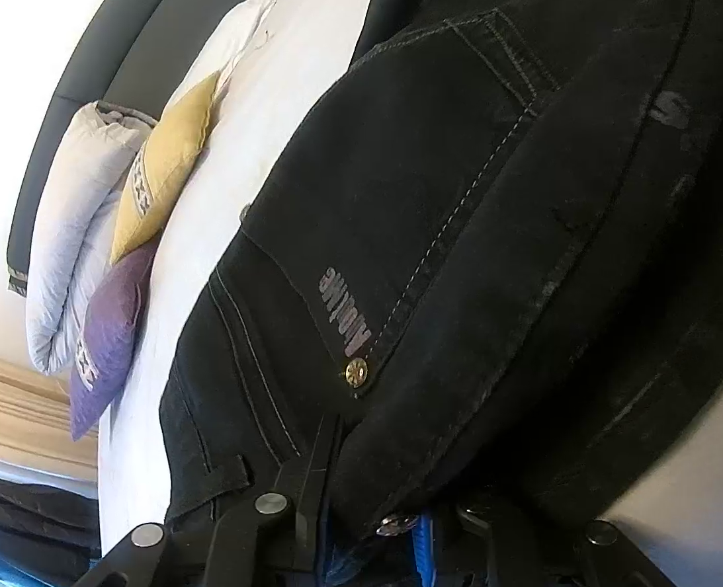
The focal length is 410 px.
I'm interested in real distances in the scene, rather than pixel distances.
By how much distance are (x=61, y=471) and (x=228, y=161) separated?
190.5 cm

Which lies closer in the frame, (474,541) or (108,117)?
(474,541)

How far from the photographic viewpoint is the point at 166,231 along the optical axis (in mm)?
881

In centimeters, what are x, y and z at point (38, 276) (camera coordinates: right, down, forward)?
(-120.9, -9.3, 117.7)

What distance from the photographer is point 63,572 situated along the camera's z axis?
1010 millimetres

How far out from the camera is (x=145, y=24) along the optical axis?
4.344 feet

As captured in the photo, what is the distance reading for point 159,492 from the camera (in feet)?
1.50

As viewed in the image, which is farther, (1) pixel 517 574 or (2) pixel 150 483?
(2) pixel 150 483

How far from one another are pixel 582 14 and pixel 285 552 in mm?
221

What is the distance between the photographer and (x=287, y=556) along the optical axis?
0.07m

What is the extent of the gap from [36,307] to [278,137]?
137.7 cm

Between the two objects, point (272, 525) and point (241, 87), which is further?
point (241, 87)

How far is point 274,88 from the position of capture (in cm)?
56.9

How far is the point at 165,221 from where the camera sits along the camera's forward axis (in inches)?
35.18

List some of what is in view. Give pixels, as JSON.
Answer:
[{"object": "pants", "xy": [518, 226]}]

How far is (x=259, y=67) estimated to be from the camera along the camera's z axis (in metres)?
0.75

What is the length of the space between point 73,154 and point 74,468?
59.45 inches

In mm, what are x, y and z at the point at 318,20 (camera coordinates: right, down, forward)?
(-72, -445, 555)
